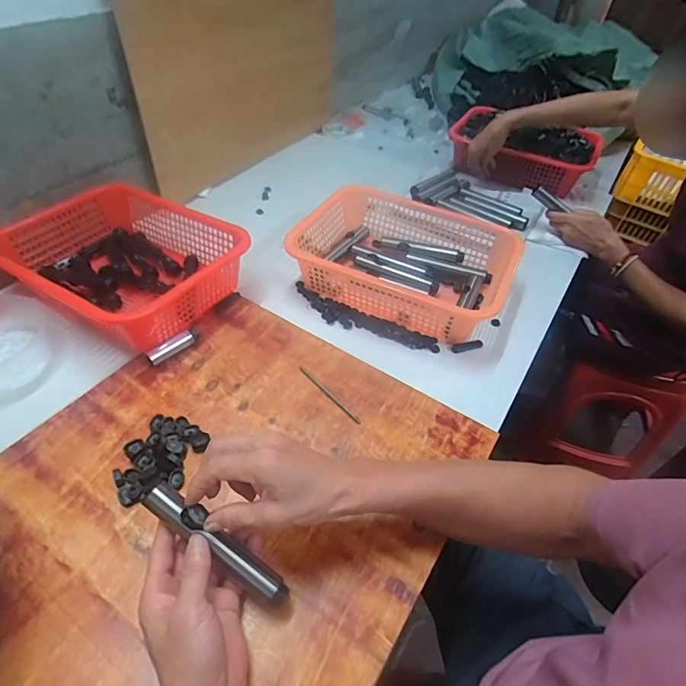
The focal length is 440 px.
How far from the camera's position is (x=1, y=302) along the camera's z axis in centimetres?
63.4

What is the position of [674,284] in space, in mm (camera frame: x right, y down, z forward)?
(595, -104, 790)

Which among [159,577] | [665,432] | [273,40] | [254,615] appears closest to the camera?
[159,577]

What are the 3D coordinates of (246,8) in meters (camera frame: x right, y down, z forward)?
(-0.181, -0.629, 0.827)

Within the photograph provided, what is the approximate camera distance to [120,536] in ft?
1.447

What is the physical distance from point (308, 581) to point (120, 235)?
647mm

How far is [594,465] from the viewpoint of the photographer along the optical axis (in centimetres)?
116.4

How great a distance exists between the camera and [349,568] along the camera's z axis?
433mm

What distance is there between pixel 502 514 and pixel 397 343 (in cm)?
31.2

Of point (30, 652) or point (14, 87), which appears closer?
point (30, 652)

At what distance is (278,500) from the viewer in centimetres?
36.5

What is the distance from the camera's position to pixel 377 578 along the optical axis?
0.427m

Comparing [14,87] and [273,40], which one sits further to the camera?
[273,40]

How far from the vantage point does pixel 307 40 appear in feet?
3.315

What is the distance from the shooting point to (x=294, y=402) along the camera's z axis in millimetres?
564

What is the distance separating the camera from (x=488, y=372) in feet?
2.160

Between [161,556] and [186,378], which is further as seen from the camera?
[186,378]

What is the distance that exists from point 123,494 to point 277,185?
0.722 metres

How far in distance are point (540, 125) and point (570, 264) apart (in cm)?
34.7

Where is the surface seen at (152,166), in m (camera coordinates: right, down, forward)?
(-0.353, -0.327, 0.818)

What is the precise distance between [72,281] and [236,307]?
0.262 metres

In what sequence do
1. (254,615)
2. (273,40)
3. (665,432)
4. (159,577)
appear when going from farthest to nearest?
(665,432) > (273,40) > (254,615) > (159,577)

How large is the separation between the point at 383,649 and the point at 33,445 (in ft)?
1.418
